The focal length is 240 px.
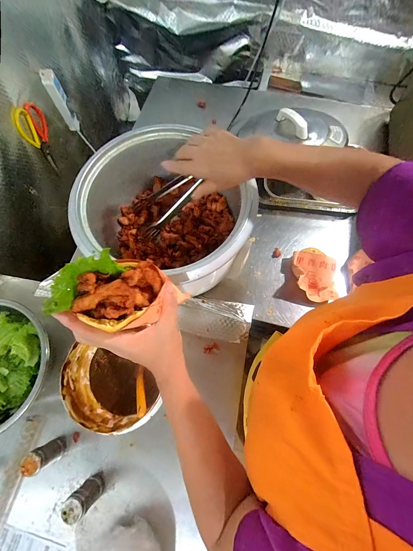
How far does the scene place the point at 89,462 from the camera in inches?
19.97

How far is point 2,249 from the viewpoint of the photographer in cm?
64.5

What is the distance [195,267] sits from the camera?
0.38 metres

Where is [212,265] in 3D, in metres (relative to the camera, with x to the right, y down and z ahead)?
(0.009, -0.016, 0.376)

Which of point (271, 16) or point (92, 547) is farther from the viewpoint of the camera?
point (271, 16)

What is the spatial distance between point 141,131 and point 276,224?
0.41 meters

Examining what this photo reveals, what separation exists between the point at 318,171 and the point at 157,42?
969 mm

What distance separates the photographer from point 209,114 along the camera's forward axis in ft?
3.14

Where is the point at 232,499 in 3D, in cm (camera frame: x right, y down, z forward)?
(3.0, 25.5, 27.1)

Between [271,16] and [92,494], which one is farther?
[271,16]

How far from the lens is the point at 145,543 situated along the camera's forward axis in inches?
16.79

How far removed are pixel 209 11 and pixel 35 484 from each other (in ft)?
4.45

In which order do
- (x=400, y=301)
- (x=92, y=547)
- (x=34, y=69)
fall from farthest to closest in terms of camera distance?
(x=34, y=69) → (x=92, y=547) → (x=400, y=301)

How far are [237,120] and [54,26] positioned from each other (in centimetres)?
58.8

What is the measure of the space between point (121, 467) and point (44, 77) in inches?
39.39

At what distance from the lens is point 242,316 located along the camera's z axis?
591 millimetres

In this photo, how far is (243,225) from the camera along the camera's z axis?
0.40 m

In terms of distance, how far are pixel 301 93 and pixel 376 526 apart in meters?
1.07

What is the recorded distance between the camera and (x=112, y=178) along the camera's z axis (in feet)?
1.88

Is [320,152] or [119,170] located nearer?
[320,152]

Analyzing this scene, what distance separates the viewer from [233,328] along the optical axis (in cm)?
58.4

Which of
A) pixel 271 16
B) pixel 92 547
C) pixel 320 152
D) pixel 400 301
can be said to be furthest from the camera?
pixel 271 16

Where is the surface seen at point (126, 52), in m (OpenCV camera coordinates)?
(-0.317, -0.891, 0.949)
